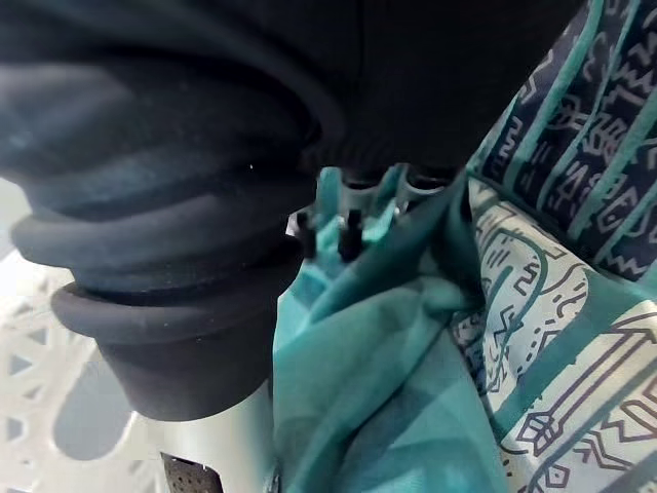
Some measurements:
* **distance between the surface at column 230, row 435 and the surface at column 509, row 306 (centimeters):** 9.6
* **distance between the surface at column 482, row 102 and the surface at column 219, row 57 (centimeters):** 5.5
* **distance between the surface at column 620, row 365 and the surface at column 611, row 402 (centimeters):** 1.1
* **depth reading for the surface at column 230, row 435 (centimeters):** 7.7
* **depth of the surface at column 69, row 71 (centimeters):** 3.7
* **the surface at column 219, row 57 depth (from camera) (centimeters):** 4.2
